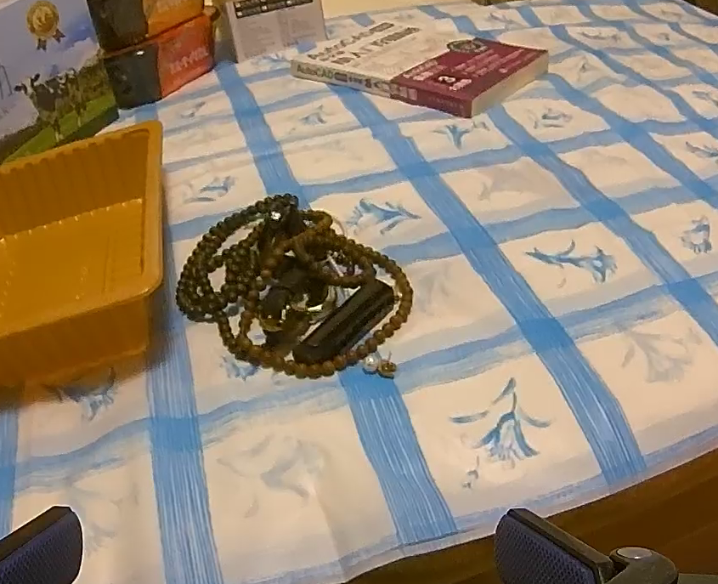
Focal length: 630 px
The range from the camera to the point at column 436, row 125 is 0.620 meters.
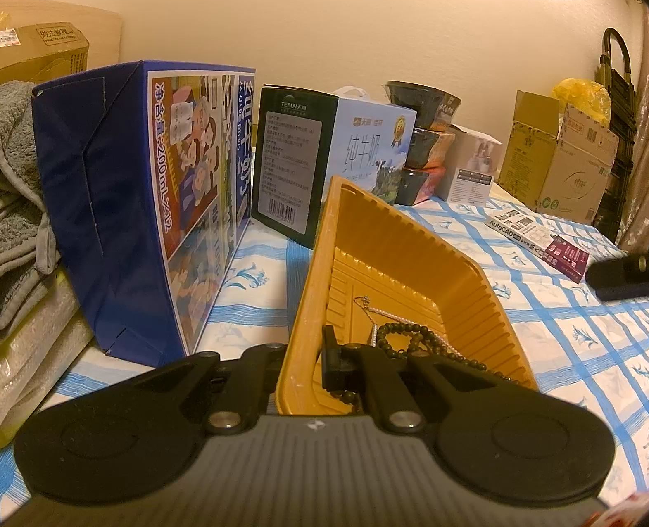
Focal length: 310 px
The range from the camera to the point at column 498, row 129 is 1.191 meters.
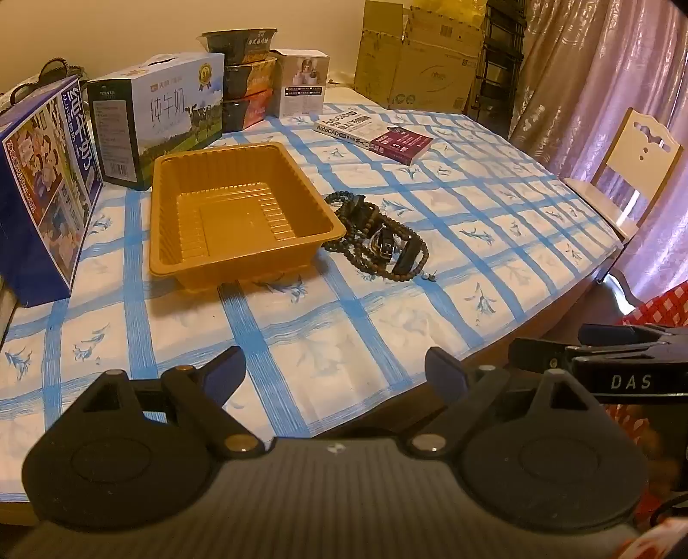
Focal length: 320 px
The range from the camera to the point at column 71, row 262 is 0.318 meters.
